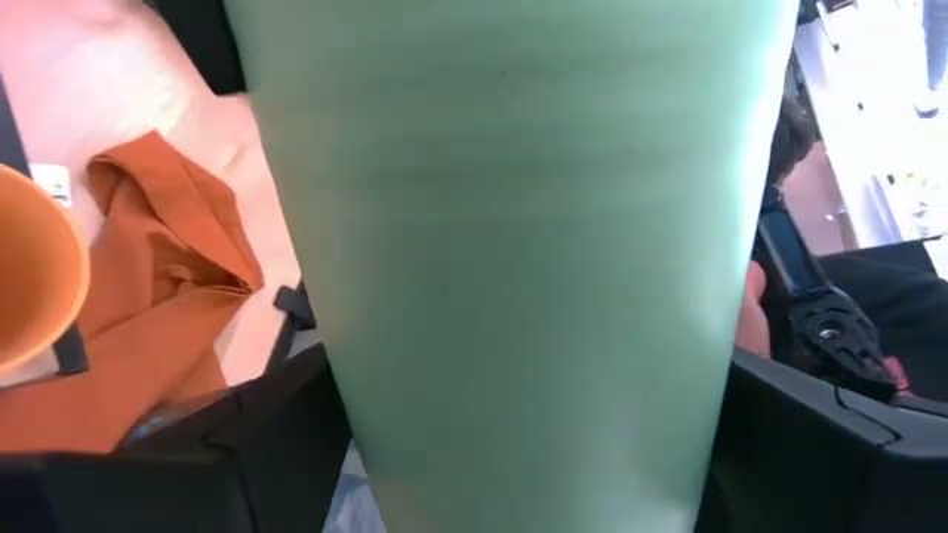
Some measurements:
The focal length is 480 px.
So how far away from us is the plain orange plastic cup near column 45, row 253 in this picture?
[1] 182 millimeters
[2] 84 millimeters
Answer: 1
how far till the fingertips are even with the tan cloth near column 175, row 268
[1] 516 millimeters
[2] 904 millimeters
[3] 1582 millimeters
[4] 295 millimeters
Answer: 4
The tan cloth near column 175, row 268 - right of the hand or not?
[1] Yes
[2] No
Answer: 2
How far left or right should I steer the arm to line up with the plain orange plastic cup near column 45, row 253?
[1] right 177 millimeters
[2] left 177 millimeters
Answer: 2
